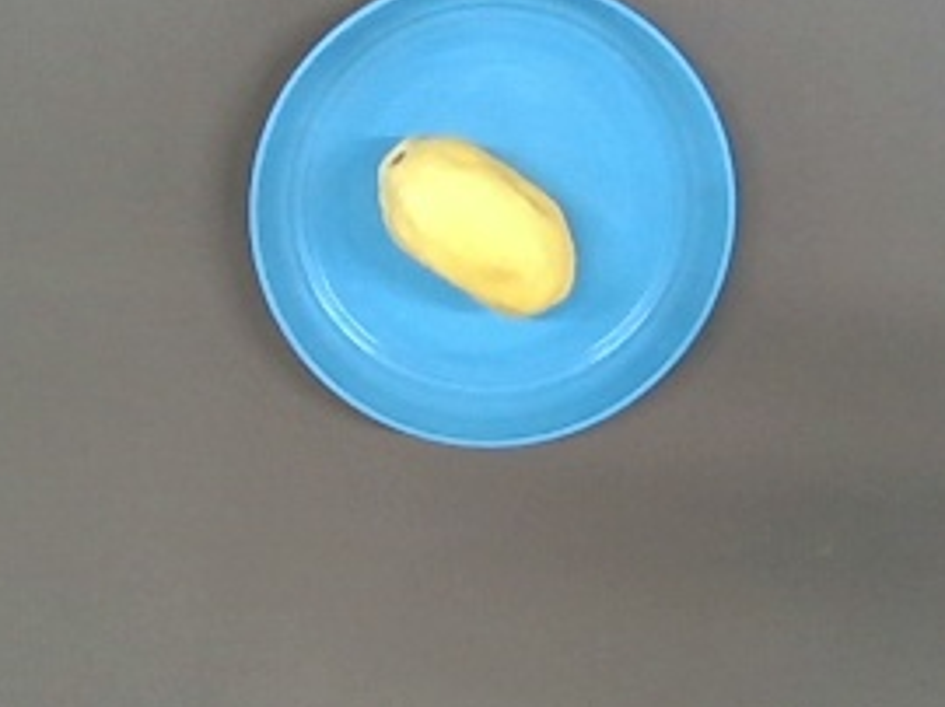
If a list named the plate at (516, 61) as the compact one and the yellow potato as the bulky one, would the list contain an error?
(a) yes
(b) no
(a)
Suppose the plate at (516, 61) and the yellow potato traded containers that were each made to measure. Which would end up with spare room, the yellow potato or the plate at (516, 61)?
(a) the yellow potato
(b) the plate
(a)
